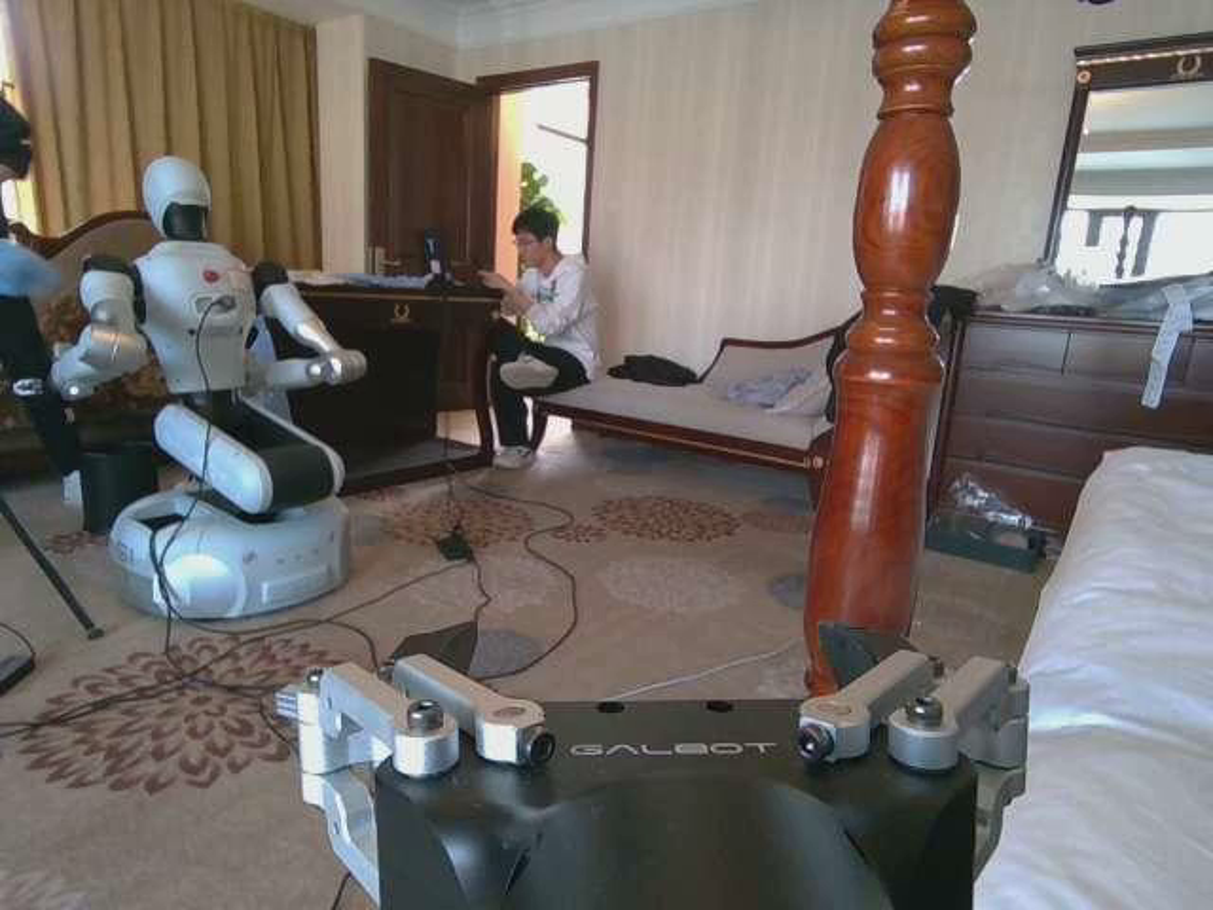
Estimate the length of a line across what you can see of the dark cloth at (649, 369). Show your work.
True span ≈ 42.8 cm
Endpoints: (622, 364), (698, 378)
Span in pixels = √((698 − 622)² + (378 − 364)²) = 77 px
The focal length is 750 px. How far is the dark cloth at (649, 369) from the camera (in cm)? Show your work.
Distance from the camera = focal length × true span / span in pixels = 750 × 42.8 / 77 = 416.9 cm
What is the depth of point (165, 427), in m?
1.936
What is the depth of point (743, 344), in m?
3.882
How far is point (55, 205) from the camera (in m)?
3.702
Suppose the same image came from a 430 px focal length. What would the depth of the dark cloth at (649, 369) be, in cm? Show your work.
Distance from the camera = focal length × true span / span in pixels = 430 × 42.8 / 77 = 239.0 cm
